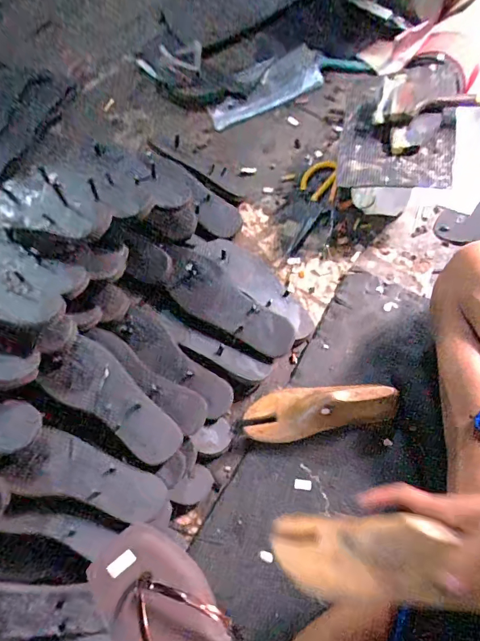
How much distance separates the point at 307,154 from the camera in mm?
879

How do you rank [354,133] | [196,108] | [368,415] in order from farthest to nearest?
[196,108] → [354,133] → [368,415]

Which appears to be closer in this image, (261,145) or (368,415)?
(368,415)

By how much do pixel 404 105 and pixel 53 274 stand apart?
0.58m

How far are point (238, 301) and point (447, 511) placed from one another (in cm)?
45.2

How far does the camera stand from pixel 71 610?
472mm

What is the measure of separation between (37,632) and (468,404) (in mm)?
614

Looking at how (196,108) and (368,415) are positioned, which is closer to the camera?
(368,415)

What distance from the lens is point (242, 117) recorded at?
3.155ft

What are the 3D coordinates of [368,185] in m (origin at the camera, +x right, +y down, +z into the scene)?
(0.211, -0.192, 0.647)

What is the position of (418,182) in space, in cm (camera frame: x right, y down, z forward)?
(28.6, -19.7, 63.3)

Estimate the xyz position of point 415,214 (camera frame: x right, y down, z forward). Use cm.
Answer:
(33.4, -17.8, 74.0)

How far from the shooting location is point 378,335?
0.61 meters

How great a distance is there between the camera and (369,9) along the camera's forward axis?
1.03m

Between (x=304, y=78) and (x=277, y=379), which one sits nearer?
(x=277, y=379)

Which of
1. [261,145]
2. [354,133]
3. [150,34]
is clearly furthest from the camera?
[150,34]

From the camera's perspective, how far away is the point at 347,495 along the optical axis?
0.51 metres

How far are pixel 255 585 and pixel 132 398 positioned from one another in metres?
0.31

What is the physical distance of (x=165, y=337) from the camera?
656mm

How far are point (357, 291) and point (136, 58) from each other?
0.81 m

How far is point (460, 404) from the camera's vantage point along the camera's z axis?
1.479ft

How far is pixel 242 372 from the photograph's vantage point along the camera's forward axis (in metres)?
0.62

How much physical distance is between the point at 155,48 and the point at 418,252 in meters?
0.79
